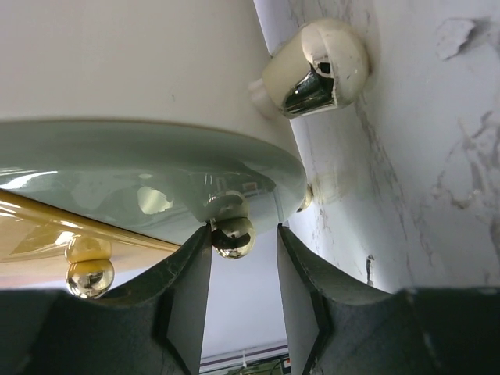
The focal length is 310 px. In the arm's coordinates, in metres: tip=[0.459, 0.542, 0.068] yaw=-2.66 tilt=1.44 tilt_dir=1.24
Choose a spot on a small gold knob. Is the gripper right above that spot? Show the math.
Small gold knob: at (89, 279)
Going straight down, the gripper lands at: (244, 230)
Gap right in the picture ~ 0.009 m (as if seen from straight overhead; perspective puts the point's pixel left of the landing spot)
Gap up in the picture ~ -0.002 m
Picture right, in the arm's axes = (cos(yaw), sin(yaw)) = (cos(-2.66), sin(-2.66)) = (-0.886, -0.463)
Picture up, in the arm's axes = (-sin(yaw), cos(yaw)) = (0.463, -0.886)
Move = gap right * picture right + gap up * picture up = 0.009 * (-0.886, -0.463) + (-0.002) * (0.463, -0.886) = (-0.009, -0.002) m
New position = tip + move = (0.459, 0.542) + (-0.009, -0.002) = (0.450, 0.540) m
Distance to move = sqrt((-0.009)**2 + (-0.002)**2) = 0.009 m
Lined up (within 0.02 m)? 0.009 < 0.02, so yes
